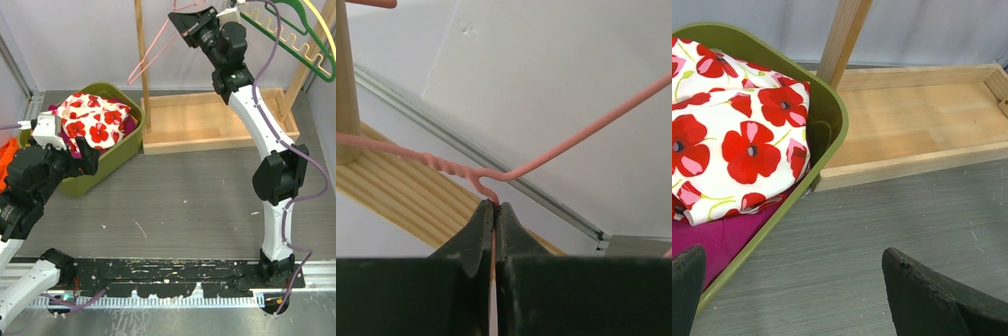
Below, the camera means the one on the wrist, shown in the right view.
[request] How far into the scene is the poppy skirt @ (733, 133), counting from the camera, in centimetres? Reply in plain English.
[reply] Seen from the camera, the poppy skirt @ (733, 133) lies at a depth of 27.3 centimetres.
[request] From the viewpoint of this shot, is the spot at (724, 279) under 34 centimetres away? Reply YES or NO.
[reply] YES
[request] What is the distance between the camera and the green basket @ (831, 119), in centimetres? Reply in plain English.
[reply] The green basket @ (831, 119) sits 41.0 centimetres from the camera.
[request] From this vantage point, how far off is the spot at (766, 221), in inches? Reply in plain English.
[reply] From the lens, the spot at (766, 221) is about 11.2 inches away.
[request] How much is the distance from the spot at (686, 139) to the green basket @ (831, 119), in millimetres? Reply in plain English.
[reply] The actual distance between the spot at (686, 139) and the green basket @ (831, 119) is close to 205 millimetres.
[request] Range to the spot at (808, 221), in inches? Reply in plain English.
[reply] From where the picture was taken, the spot at (808, 221) is about 18.4 inches away.
